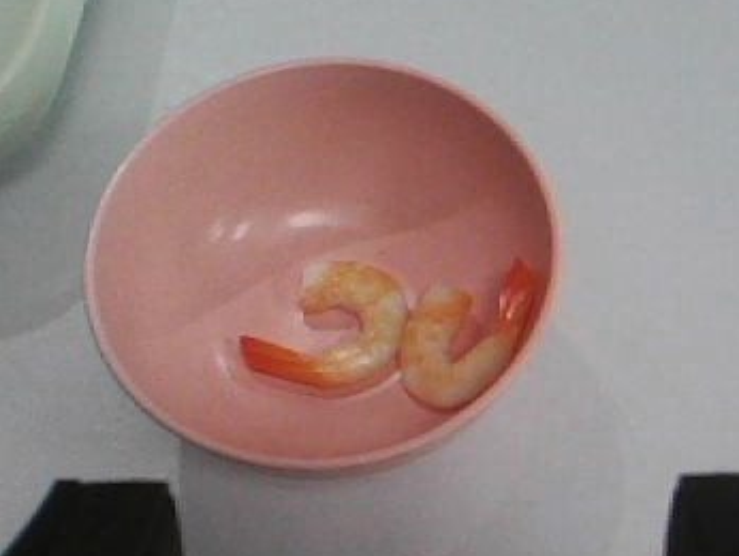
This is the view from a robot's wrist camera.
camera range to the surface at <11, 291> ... 36.5 cm.
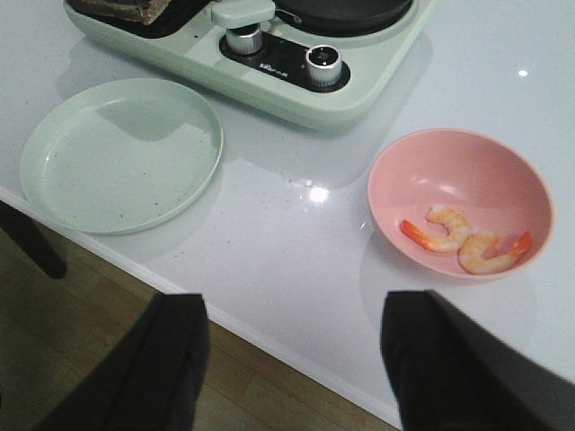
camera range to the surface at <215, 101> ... 47.2 cm.
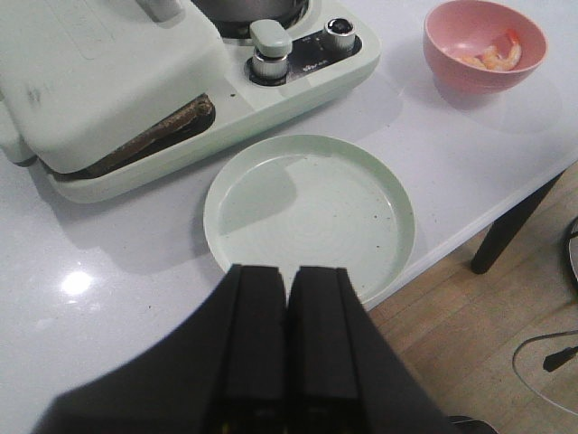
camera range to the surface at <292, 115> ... 44.2 cm.
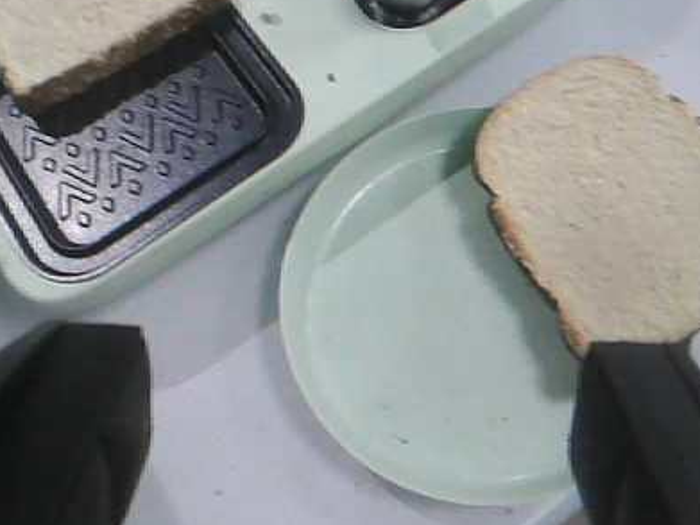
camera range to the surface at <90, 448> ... 9.1 cm.
